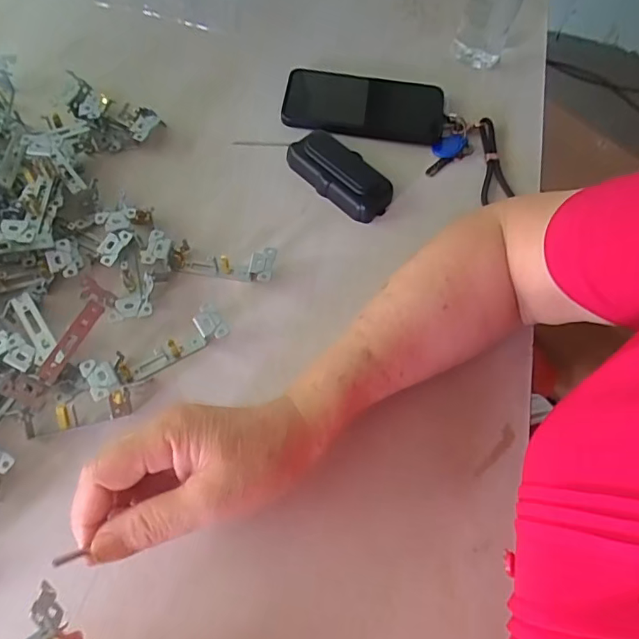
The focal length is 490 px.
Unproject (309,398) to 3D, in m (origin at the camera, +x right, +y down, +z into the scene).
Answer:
(-0.006, 0.049, 0.305)

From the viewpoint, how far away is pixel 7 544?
0.325m

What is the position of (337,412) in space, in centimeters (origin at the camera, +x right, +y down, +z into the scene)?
(1.1, 5.8, 30.6)

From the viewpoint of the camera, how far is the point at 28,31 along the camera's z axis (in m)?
0.501

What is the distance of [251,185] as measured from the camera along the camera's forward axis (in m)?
0.474

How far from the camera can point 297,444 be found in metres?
0.289

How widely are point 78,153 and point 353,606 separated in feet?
1.473

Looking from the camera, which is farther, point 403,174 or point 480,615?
point 403,174

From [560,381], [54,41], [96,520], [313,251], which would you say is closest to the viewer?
[96,520]

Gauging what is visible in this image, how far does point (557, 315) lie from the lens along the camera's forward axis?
14.74 inches

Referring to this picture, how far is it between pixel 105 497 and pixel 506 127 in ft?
1.672

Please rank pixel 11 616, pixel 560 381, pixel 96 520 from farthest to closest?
1. pixel 560 381
2. pixel 11 616
3. pixel 96 520

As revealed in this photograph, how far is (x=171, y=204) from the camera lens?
45.7 cm

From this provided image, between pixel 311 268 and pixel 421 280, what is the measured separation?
0.120 metres

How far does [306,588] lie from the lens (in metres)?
0.325

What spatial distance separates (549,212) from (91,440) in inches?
14.65

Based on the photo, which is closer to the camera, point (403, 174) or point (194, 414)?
point (194, 414)

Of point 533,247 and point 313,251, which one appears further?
point 313,251

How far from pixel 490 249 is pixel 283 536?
0.250 metres

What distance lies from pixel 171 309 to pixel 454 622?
0.305m

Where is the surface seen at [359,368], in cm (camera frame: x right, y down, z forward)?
(2.6, 3.2, 31.8)

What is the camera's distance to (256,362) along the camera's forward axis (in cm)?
39.6

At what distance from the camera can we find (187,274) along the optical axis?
0.424 m
